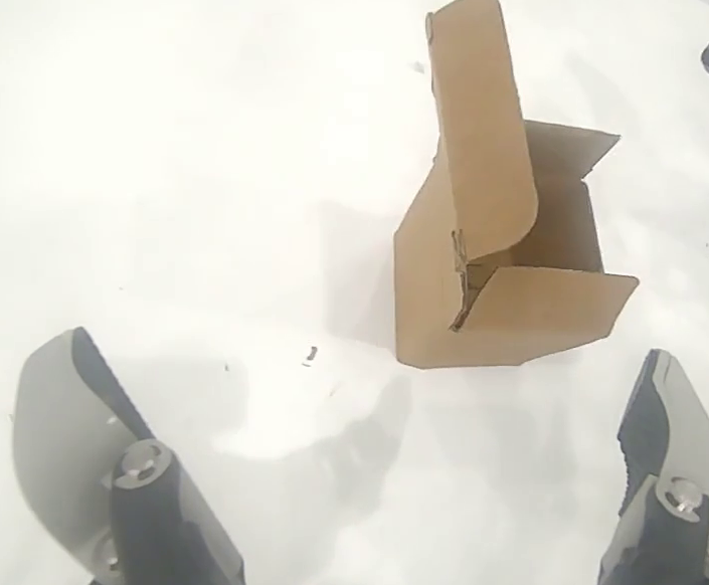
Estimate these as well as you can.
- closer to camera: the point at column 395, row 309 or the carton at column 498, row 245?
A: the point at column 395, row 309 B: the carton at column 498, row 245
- B
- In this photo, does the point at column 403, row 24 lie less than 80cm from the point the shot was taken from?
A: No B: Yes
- B
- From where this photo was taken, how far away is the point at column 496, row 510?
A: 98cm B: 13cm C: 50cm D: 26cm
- D
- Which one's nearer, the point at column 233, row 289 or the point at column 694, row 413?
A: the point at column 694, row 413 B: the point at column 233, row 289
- A
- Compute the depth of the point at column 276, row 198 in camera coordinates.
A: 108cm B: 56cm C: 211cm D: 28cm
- D
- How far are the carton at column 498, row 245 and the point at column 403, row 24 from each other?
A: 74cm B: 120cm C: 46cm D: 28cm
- D
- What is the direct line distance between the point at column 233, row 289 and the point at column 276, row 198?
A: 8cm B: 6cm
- B
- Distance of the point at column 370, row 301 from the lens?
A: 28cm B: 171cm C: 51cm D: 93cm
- A
